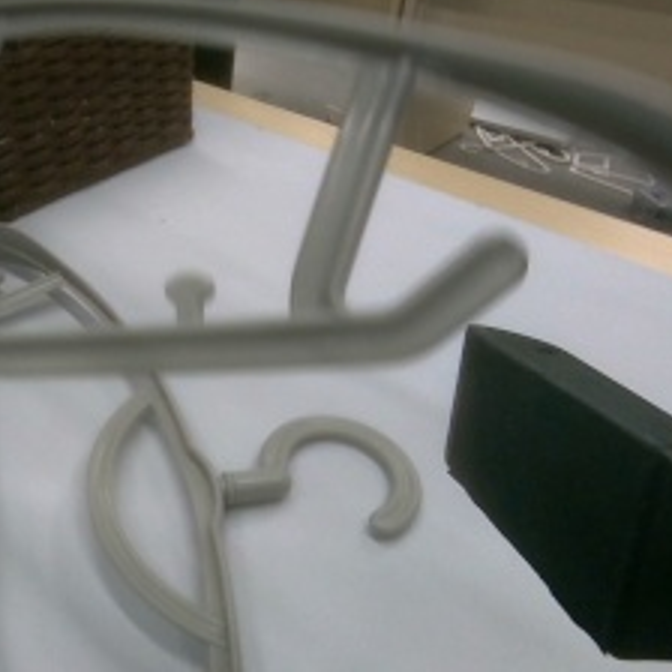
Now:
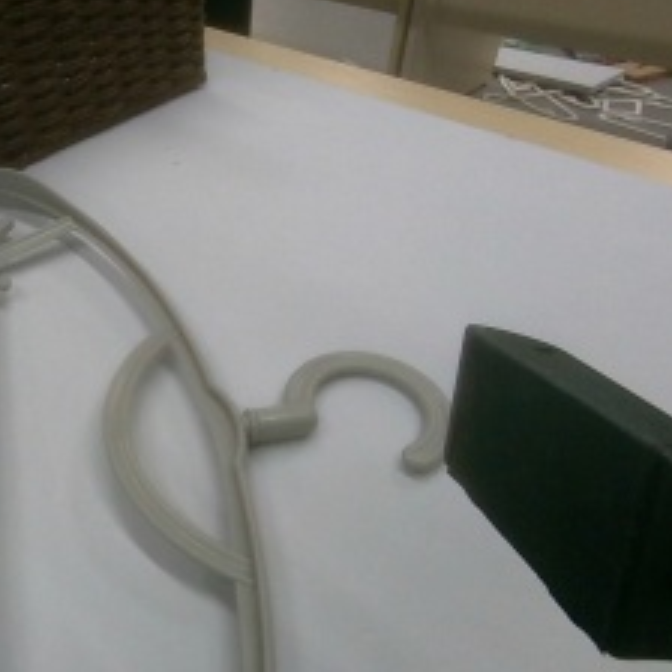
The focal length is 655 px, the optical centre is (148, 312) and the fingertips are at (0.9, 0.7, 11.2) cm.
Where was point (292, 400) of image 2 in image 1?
[267, 463]
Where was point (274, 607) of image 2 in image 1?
[246, 670]
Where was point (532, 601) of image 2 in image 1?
[495, 659]
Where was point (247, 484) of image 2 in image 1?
[223, 546]
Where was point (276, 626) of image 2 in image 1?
out of view
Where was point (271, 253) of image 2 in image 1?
[251, 315]
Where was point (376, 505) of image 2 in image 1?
[346, 570]
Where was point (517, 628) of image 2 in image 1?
out of view
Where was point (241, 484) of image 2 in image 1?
[217, 546]
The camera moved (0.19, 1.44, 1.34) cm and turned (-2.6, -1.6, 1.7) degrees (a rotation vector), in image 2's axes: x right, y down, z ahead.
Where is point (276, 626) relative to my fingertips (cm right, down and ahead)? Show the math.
Match in image 1: out of view, so can't triangulate
Depth ~ 19.8 cm
Right of the camera = (x - centre x) * depth / focal length = (276 - 148) * 19.8 / 655 = 3.9 cm
Down from the camera = (y - centre y) * depth / focal length = (626 - 312) * 19.8 / 655 = 9.5 cm
Offset = (right, down, depth) - fingertips = (3.9, 9.5, 19.8) - (0.9, 0.7, 11.2) = (3.0, 8.8, 8.6) cm
Between the fingers? no
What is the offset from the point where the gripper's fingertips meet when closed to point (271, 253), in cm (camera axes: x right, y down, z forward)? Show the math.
Match in image 1: (251, 315)
Lens distortion: small
Without the rotation = (251, 315) rotated by (2.6, 1.6, -1.7) degrees = (270, 282)
Parallax in y = 282 - 253 = 29 px
Pixels from centre = 282 - 312 = -30 px
Depth = (focal length * move down - pixels from centre * move ahead) / parallax = (655 * 1.44 - (-30) * 1.34) / 29 = (943.2 - (-40.2)) / 29 = 983.4 / 29 = 33.9 cm
Right of the camera = (x - centre x) * depth / focal length = (271 - 148) * 33.9 / 655 = 6.4 cm
Down from the camera = (y - centre y) * depth / focal length = (253 - 312) * 33.9 / 655 = -3.1 cm
Offset = (right, down, depth) - fingertips = (6.4, -3.1, 33.9) - (0.9, 0.7, 11.2) = (5.5, -3.8, 22.7) cm
Between the fingers? no
